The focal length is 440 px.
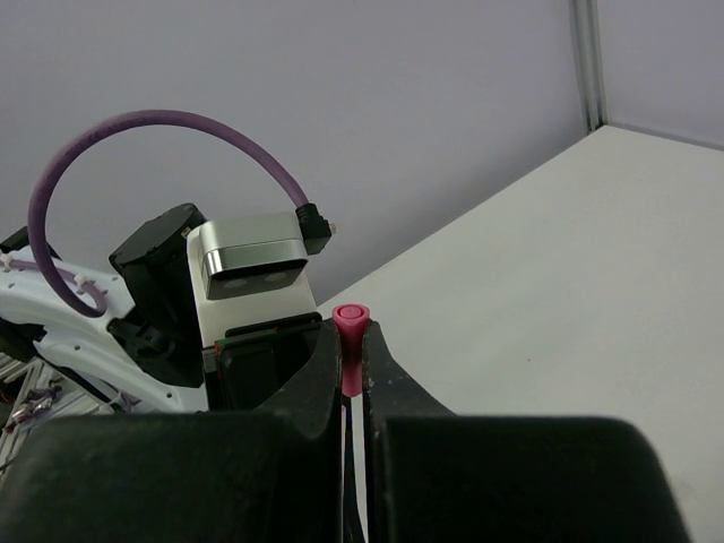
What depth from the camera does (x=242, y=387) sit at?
0.637ft

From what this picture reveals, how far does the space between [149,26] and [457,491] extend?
0.672 metres

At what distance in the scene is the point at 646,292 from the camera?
51.6 cm

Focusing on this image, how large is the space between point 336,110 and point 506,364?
447mm

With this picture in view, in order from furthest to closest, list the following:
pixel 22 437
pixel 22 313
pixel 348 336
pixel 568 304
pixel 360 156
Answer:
pixel 22 437 → pixel 360 156 → pixel 568 304 → pixel 22 313 → pixel 348 336

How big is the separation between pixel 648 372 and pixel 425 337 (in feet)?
0.854

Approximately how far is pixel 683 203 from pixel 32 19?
850mm

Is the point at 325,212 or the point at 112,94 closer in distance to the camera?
the point at 112,94

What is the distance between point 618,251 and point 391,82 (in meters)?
0.414

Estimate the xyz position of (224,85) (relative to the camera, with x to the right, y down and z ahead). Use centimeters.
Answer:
(-18.9, -26.1, 61.3)

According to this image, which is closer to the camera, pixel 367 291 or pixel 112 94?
pixel 112 94

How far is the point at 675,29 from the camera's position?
0.636 meters

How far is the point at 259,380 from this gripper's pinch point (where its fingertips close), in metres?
0.070

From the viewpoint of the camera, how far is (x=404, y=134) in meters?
0.742

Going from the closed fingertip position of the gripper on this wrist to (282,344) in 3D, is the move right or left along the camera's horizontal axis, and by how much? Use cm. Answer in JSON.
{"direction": "left", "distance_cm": 3.5}

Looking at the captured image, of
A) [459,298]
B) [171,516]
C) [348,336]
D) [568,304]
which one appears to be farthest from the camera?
[459,298]

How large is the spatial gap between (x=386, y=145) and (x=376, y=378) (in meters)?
0.686

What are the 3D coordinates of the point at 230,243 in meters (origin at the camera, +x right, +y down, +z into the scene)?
(-0.051, -0.011, 0.175)

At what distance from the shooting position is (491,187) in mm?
854

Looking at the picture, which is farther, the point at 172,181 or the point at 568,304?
the point at 172,181

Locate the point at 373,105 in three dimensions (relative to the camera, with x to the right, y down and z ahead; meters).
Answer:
(0.022, -0.265, 0.701)

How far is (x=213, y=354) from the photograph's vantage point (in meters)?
0.207

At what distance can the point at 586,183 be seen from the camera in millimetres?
711

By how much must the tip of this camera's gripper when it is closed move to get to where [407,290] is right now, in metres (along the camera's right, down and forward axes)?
(0.077, 0.007, 0.547)

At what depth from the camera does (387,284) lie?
729 mm

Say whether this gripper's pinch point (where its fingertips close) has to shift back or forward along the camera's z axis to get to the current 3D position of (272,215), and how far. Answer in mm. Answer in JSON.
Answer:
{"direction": "forward", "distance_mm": 39}

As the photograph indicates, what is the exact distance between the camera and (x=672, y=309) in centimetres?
48.6
